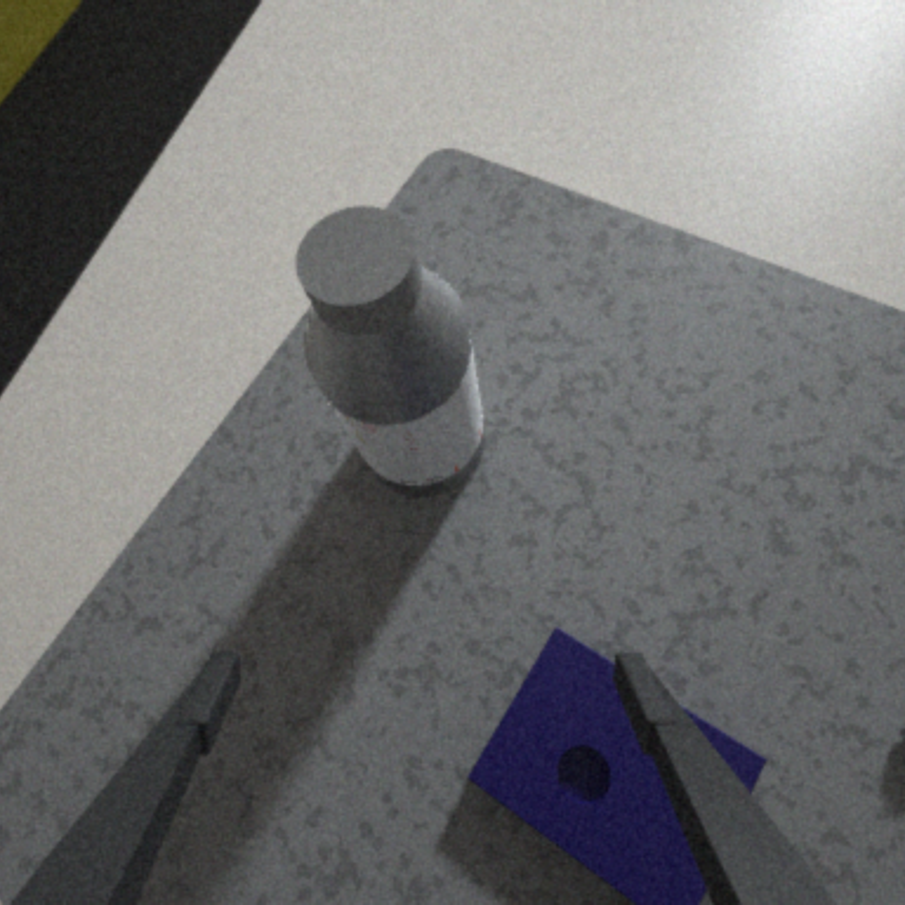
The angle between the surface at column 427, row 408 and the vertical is 1 deg.
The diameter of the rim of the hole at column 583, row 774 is 0.017 meters.
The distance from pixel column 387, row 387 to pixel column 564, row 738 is 0.125 meters.
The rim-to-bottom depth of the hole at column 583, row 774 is 0.006 meters.
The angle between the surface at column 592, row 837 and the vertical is 90 deg.
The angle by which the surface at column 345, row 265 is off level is 0 deg.
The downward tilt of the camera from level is 67 deg.
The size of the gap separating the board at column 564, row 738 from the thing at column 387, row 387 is 0.065 meters.
